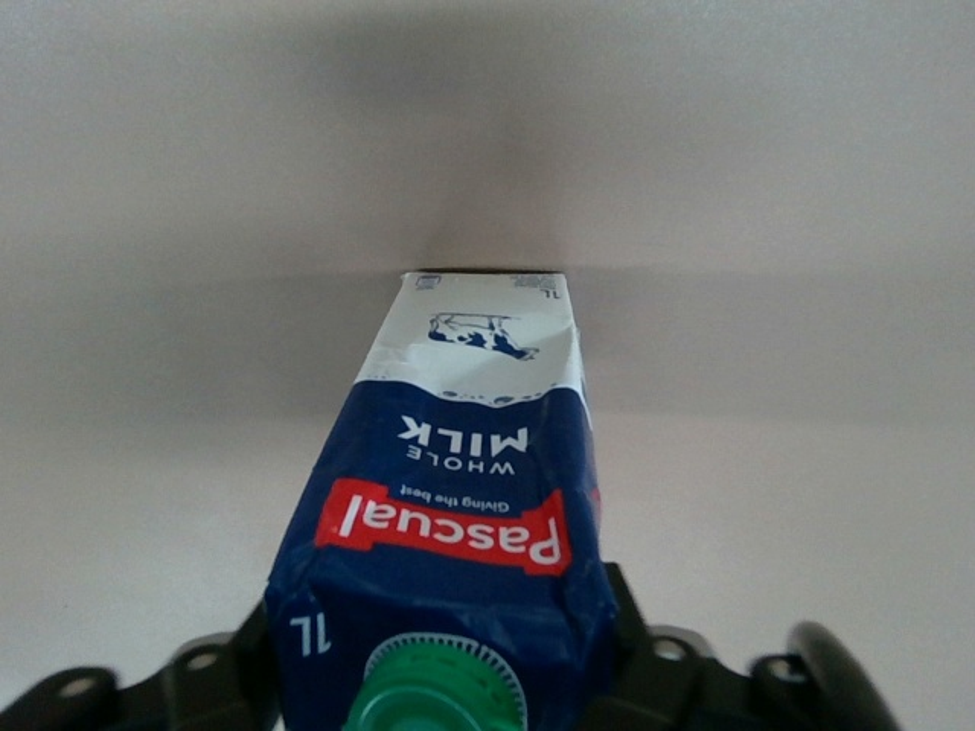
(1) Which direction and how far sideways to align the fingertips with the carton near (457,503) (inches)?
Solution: Right by 0.1 in
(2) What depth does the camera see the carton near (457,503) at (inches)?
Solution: 5.5 in
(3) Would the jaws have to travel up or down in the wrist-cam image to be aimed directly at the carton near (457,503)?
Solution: Up
